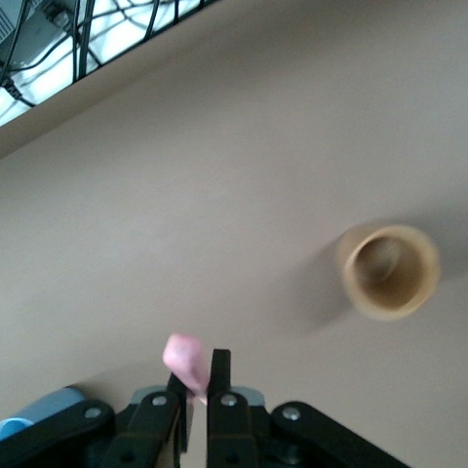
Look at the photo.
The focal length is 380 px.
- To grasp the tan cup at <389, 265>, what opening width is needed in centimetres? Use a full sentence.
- The tan cup at <389, 265> has a width of 8.9 centimeters.
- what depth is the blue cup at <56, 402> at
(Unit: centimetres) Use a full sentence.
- The estimated depth of the blue cup at <56, 402> from the camera is 51.5 centimeters.
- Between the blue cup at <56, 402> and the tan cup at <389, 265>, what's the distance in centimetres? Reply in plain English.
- Straight-line distance, the blue cup at <56, 402> to the tan cup at <389, 265>: 47.8 centimeters.
